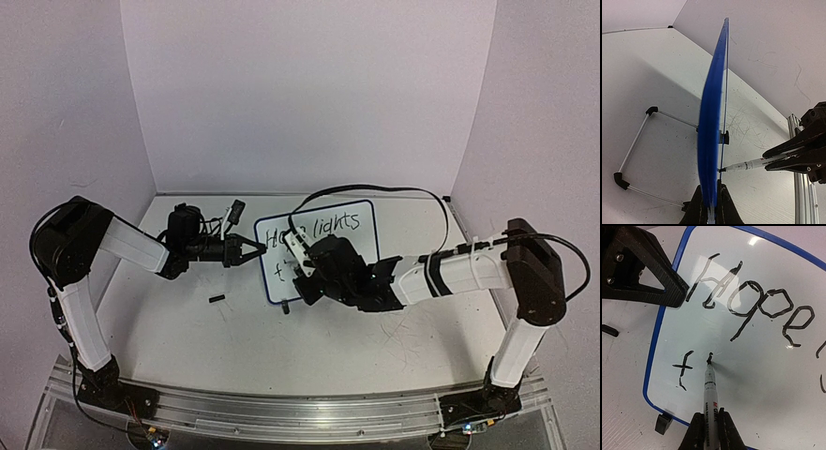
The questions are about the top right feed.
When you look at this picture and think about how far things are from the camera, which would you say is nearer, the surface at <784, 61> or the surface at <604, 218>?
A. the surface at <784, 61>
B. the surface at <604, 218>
B. the surface at <604, 218>
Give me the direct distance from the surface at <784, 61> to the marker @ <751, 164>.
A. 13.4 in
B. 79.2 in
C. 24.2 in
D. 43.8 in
C. 24.2 in
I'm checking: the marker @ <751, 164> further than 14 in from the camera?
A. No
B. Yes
A. No
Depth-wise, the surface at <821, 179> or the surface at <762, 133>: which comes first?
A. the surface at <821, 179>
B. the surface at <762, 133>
A. the surface at <821, 179>
